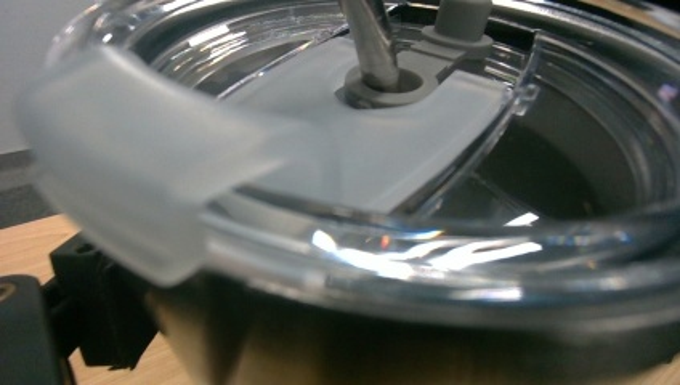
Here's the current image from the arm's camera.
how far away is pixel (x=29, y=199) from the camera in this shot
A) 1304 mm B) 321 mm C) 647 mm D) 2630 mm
A
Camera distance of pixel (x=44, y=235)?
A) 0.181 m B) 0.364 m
B
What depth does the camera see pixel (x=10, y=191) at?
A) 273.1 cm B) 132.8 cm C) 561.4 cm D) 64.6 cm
B
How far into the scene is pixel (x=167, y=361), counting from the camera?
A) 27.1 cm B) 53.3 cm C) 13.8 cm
A
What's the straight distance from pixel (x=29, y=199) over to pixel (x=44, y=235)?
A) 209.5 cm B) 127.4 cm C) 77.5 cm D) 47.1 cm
B
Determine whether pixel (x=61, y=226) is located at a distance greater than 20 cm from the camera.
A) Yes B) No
A
